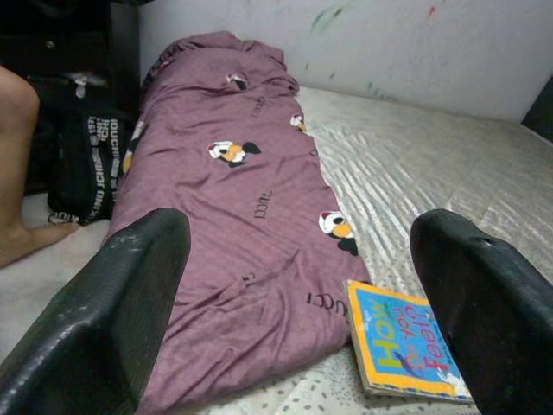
### How far away from the viewer does the spot at (26, 218) sit?
107.3 centimetres

### Depth check: which is nearer the camera, the spot at (187, 369) or the spot at (380, 236)?
the spot at (187, 369)

### What's the depth of the spot at (459, 272) in this frame?
7.7 centimetres

### From the spot at (47, 72), how far is the spot at (26, 218)?
44.0 centimetres

